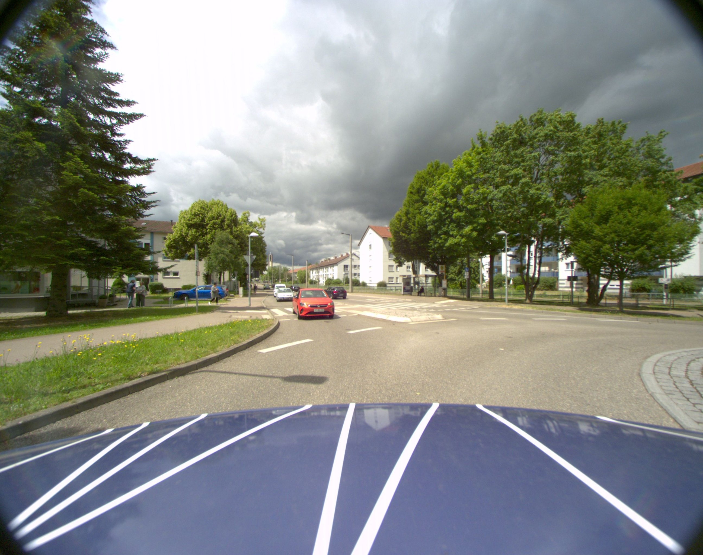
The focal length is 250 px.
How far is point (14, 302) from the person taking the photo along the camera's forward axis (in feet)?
42.1

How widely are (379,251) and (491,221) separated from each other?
122ft

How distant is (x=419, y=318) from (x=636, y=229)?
11255 mm

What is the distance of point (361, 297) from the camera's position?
3035 cm

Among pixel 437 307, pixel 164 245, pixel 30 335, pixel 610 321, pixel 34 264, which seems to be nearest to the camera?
pixel 30 335

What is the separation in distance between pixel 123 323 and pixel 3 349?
12.4 ft

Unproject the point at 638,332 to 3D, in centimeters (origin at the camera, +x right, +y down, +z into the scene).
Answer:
(1028, 190, 888)

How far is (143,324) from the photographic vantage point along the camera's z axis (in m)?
9.28

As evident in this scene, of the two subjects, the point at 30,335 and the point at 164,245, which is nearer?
the point at 30,335

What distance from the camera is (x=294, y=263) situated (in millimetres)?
68275

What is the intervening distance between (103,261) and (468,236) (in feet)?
71.2

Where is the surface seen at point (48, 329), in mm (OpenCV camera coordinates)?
(-10594, 1726, 8587)

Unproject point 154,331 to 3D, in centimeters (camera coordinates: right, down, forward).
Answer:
(-655, 170, 816)

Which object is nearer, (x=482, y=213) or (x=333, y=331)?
(x=333, y=331)

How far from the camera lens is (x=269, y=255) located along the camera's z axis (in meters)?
69.2

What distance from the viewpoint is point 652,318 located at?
1219 centimetres

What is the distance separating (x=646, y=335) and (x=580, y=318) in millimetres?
4575

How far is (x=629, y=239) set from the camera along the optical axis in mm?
11845

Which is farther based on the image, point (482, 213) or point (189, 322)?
point (482, 213)

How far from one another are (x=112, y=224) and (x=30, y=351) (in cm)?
611

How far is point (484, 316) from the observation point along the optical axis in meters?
13.3

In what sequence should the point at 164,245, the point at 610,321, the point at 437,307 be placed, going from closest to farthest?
1. the point at 610,321
2. the point at 437,307
3. the point at 164,245

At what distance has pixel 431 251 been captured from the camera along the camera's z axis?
23760mm
